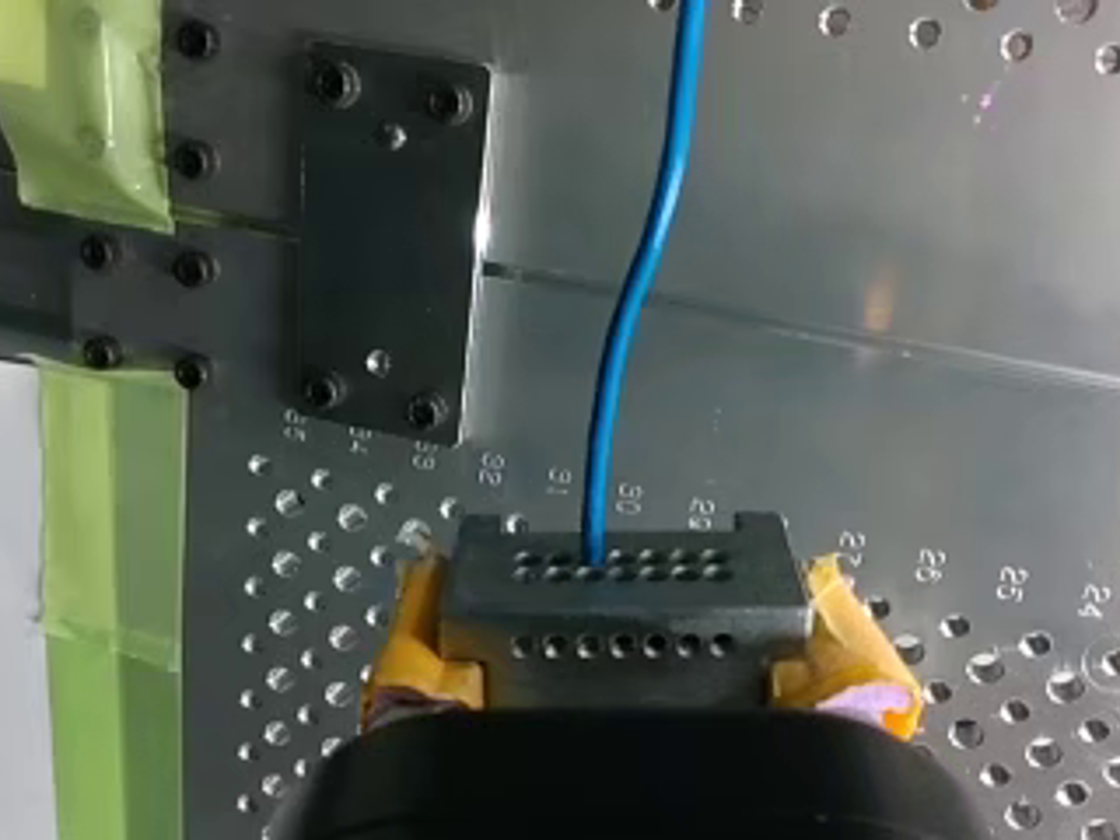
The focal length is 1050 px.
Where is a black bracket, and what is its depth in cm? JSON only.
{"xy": [393, 110], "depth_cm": 26.6}
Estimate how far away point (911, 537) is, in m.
0.271
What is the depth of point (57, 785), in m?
0.369
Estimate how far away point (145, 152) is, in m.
0.288
